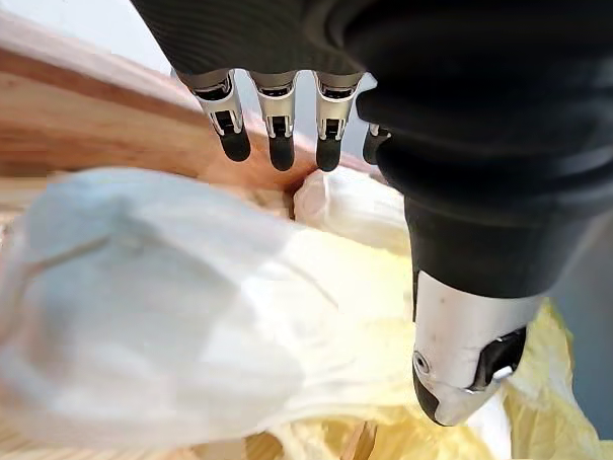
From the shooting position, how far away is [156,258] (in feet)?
0.484

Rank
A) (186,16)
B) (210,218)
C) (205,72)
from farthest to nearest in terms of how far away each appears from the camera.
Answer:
1. (210,218)
2. (205,72)
3. (186,16)

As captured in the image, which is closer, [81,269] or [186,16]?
[186,16]

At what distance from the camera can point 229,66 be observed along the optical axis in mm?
87

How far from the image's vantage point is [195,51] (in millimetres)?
83

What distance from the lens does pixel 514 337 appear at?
0.068m

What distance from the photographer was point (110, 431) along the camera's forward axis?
112 millimetres

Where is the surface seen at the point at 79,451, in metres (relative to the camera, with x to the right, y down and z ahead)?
(-0.079, 0.077, 0.104)

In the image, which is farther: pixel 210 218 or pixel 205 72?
pixel 210 218

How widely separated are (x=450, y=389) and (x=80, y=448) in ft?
0.409

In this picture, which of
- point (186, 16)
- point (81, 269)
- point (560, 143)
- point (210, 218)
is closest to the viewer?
point (560, 143)

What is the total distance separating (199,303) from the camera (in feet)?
0.492

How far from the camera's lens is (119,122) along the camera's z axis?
0.133 meters

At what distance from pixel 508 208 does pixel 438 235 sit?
1.5 cm

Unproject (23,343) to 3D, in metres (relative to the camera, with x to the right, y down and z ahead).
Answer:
(-0.100, 0.040, 0.109)

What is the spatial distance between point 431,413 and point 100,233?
0.478 ft

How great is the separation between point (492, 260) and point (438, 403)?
4.7 centimetres

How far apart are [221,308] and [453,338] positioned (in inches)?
4.53

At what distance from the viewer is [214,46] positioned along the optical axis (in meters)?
0.079

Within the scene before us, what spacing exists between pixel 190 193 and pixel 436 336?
14.4 cm

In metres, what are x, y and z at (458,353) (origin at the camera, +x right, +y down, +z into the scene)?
(0.037, 0.030, 0.073)

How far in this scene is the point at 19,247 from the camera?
120 mm

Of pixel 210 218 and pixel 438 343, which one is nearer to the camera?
pixel 438 343
